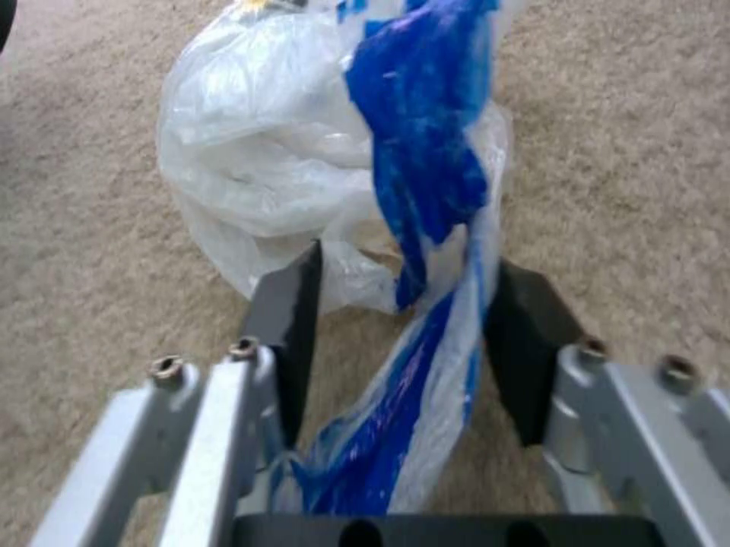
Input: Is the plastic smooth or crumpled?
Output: Crumpled
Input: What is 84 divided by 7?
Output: 12
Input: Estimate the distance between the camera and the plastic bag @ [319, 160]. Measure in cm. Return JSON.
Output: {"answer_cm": 12.6}
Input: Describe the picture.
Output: A crumpled white and blue plastic bag lies between the black-tipped fingers of a metal gripper, above a beige carpet.
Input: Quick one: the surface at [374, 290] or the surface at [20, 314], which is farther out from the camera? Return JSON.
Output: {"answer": "surface at [20, 314]"}
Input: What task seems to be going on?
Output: The gripper seems to be picking up or handling a plastic bag on the carpet.
